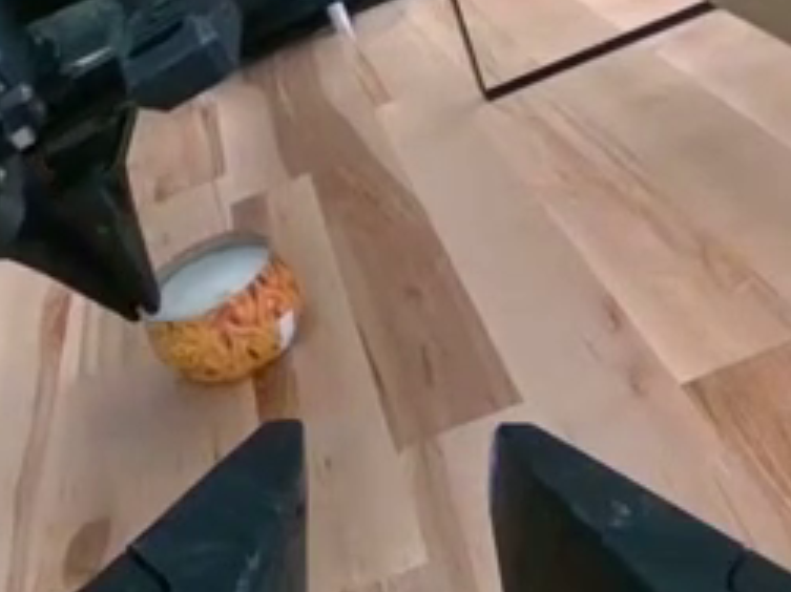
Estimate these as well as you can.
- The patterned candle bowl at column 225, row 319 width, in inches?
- roughly 2.4 in
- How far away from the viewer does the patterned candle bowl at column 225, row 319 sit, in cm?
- 38.7 cm from the camera.
